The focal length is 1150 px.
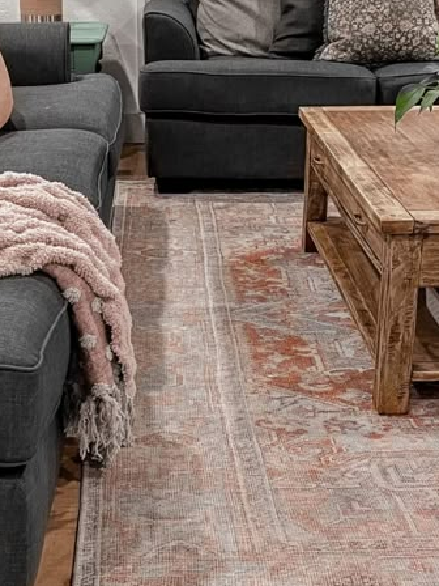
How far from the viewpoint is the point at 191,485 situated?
2.33 meters

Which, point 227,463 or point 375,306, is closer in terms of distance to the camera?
point 227,463

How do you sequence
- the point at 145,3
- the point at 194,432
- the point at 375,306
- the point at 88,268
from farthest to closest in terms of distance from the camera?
the point at 145,3
the point at 375,306
the point at 194,432
the point at 88,268

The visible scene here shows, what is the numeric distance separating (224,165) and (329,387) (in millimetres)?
1833

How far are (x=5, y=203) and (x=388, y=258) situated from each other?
2.81 ft

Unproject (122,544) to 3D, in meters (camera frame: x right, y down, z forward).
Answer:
(-0.18, 0.47, 2.10)

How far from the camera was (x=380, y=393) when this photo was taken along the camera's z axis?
2.67 metres

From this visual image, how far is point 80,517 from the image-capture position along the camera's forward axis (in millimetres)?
2211

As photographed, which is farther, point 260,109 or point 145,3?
point 145,3

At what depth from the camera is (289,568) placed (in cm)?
204

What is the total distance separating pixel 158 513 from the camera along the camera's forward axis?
2221 millimetres

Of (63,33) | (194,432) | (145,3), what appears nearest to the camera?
(194,432)

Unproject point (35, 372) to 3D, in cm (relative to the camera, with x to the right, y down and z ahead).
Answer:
(-28, 12, 175)

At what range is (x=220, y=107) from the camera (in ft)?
14.5

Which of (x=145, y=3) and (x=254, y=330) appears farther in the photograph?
(x=145, y=3)

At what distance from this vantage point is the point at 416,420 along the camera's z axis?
2.66 meters

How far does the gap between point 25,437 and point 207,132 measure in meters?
2.85

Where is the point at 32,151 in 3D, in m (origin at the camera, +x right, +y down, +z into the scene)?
(-0.50, -0.37, 3.03)

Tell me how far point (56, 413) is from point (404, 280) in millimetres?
868

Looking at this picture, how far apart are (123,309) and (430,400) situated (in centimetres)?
89

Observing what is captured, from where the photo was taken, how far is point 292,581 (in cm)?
200

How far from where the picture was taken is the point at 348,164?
3091 millimetres

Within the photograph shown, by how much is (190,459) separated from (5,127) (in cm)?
139
